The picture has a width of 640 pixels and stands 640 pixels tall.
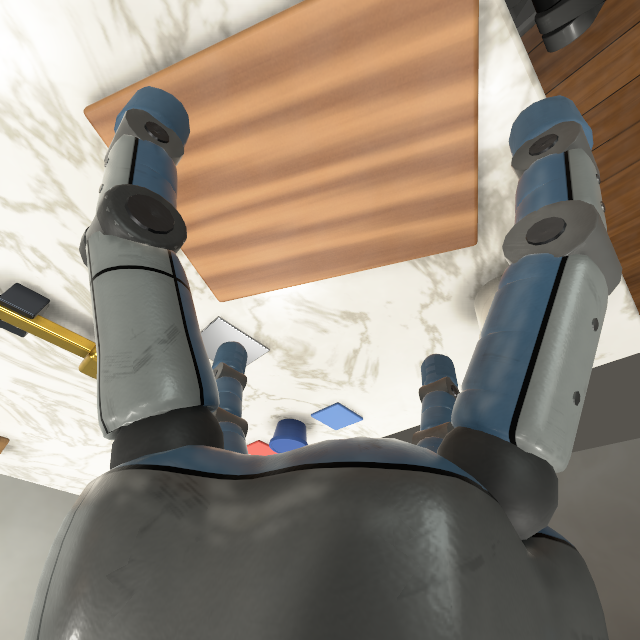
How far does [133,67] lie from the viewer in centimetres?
29.4

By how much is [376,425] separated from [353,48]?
26.49 inches

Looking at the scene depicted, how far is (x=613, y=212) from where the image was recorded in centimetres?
125.9

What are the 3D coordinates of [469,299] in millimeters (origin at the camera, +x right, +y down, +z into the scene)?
(215, -29, 455)

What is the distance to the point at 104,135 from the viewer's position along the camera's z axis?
0.321 meters

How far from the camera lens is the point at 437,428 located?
0.383ft

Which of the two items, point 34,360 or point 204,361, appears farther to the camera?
point 34,360

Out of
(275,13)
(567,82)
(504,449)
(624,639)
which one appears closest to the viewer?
(504,449)

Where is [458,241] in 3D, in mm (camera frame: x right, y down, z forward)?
(163, -92, 373)

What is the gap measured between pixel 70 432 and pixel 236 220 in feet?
2.967

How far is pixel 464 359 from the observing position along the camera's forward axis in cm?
54.8

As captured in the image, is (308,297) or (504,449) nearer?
(504,449)

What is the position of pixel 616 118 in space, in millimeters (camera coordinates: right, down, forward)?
(978, -664, 1045)

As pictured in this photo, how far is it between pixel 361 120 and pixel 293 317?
291 mm

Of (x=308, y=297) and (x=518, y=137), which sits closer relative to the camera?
(x=518, y=137)

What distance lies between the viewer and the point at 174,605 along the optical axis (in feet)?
0.097

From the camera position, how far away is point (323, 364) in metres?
0.587

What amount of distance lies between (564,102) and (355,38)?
0.253 metres

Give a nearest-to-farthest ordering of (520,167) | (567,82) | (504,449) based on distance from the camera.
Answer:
(504,449) < (520,167) < (567,82)

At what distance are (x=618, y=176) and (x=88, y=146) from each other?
161.7 cm

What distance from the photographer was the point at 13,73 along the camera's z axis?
30.4 cm

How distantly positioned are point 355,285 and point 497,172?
21.0cm

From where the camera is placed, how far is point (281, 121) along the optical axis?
0.300 metres
